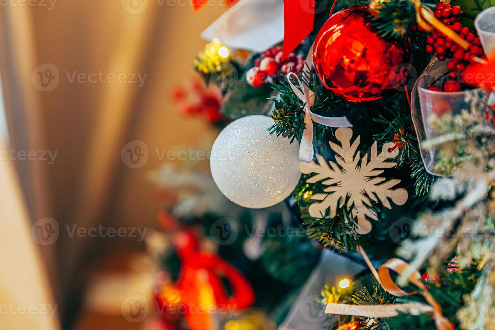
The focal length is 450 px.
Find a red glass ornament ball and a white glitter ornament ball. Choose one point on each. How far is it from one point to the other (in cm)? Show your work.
Red glass ornament ball: at (357, 57), depth ~ 34.8 cm
White glitter ornament ball: at (254, 163), depth ~ 38.7 cm
Offset in the image plane ~ 11.3 cm
Depth offset = 38.7 - 34.8 = 3.9 cm
Straight-line distance = sqrt(offset in the image plane**2 + depth offset**2) = sqrt(11.3**2 + 3.9**2) = 12.0 cm
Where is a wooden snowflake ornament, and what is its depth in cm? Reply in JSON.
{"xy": [354, 180], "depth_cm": 39.7}
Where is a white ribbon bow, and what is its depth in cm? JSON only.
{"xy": [311, 118], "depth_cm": 37.5}
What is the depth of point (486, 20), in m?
0.320
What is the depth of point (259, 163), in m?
0.387
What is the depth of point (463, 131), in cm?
31.9
